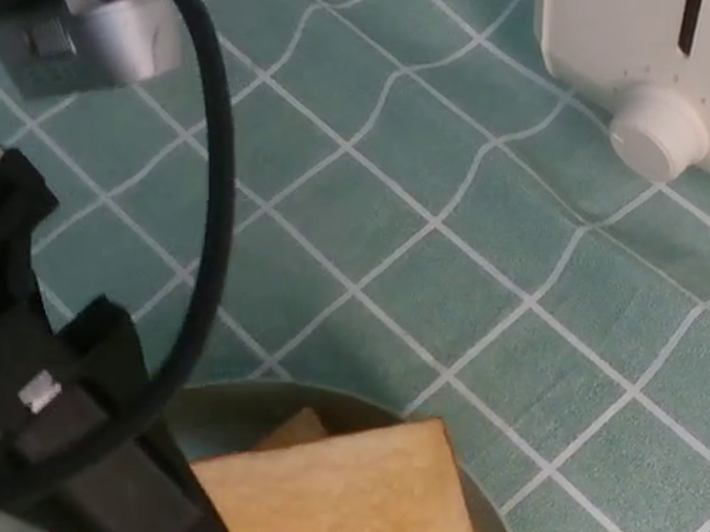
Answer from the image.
Which sits in front relative to the camera, the spot at column 401, row 505 or the spot at column 582, row 51? -> The spot at column 401, row 505
Is the spot at column 269, row 362 nearer than 300 millimetres to the camera or not? -> No
In this photo, does the spot at column 98, row 218 lie less than 200 millimetres from the point the shot was taken from? -> No
So how far away from us is the spot at column 249, row 393 in this picture? No need to be exact. Say it as you would aloud. -> Four hundred twenty-eight millimetres
Estimate the camera's range to the spot at column 231, row 435. No need to be exact. Say it as you would aloud. -> Four hundred thirty-five millimetres
I want to know how far the spot at column 575, row 172 is from the camera. No need to be exact. Say it as you would aloud. -> Four hundred eighty-three millimetres
